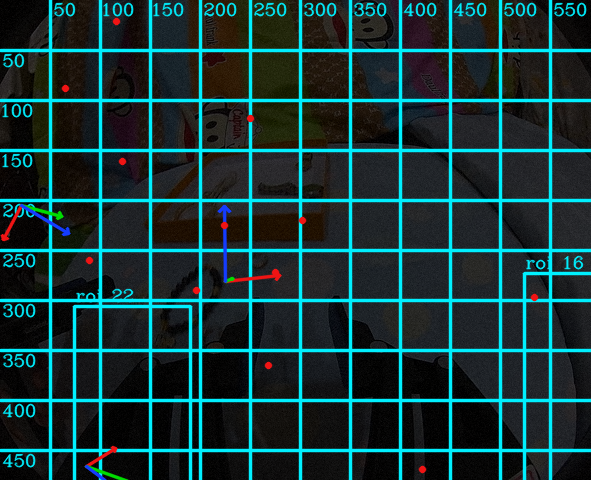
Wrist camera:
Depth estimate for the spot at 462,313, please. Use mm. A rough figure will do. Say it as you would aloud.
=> One hundred thirty-three millimetres.
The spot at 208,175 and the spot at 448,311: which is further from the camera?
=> The spot at 208,175.
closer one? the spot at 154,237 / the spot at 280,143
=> The spot at 154,237.
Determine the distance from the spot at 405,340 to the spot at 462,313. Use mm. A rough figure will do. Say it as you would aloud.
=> Fifty-four millimetres.
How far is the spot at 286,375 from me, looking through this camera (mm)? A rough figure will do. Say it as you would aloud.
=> One hundred twenty-eight millimetres.
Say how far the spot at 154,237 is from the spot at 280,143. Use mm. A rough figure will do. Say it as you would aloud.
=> Two hundred forty millimetres.
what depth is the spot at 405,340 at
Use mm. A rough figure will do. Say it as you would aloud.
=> One hundred thirty-one millimetres.
